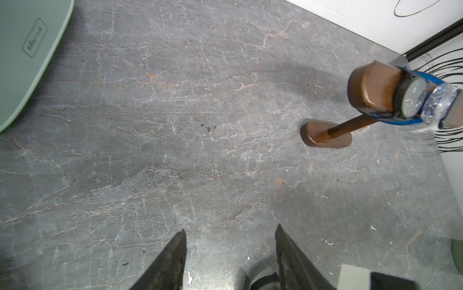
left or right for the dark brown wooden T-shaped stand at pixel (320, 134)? right
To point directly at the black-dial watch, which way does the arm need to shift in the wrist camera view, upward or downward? up
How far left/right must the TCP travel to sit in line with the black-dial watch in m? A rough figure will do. 0.19 meters to the right
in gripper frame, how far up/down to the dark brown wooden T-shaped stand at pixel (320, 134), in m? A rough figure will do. 0.04 meters down
